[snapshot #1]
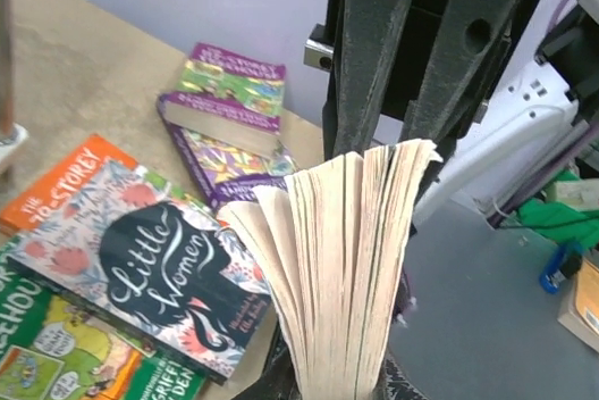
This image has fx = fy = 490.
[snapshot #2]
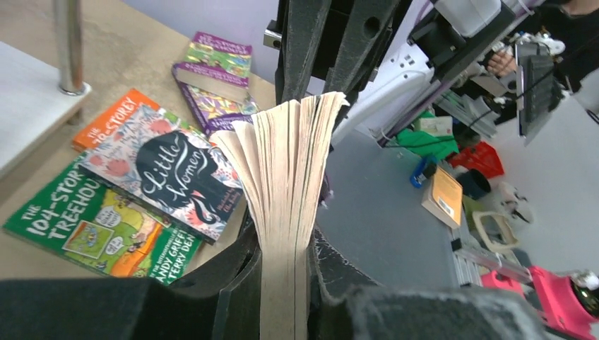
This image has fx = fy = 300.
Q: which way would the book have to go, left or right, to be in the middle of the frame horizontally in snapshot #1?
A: right
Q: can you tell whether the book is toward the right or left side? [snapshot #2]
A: left
